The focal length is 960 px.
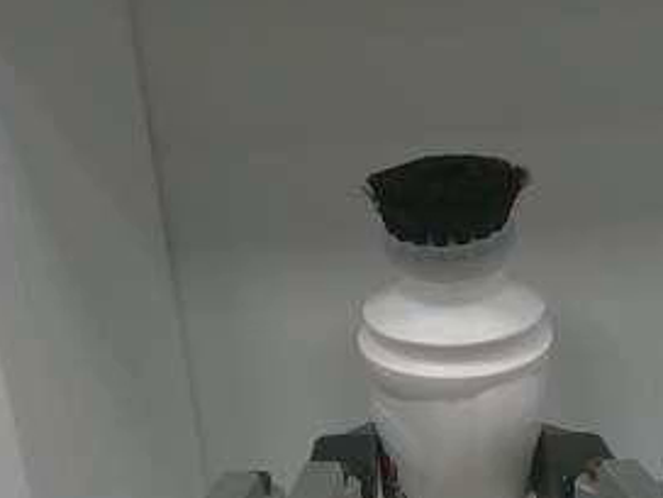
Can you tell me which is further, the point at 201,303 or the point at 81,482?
the point at 201,303

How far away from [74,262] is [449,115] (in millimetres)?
98

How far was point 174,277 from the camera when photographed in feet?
0.86

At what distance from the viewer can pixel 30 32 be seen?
7.80 inches

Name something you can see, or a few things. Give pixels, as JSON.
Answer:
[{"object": "black cap", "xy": [449, 201]}]

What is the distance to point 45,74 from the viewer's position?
0.20 meters

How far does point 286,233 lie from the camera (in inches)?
10.09

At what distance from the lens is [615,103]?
23.3 centimetres

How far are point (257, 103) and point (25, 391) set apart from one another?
3.84 inches

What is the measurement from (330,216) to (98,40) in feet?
0.24

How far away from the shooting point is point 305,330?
0.26 m

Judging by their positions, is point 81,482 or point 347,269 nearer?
point 81,482

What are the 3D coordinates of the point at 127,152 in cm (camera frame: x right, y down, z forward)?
(-5.0, -2.4, 24.1)

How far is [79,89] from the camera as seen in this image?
0.22 m

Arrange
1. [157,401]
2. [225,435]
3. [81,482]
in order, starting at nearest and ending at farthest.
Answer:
[81,482], [157,401], [225,435]

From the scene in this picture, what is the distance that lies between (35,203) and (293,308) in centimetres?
8.6

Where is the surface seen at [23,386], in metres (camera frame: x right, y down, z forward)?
(-0.058, 0.026, 0.187)

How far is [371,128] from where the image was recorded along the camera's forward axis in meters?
0.24
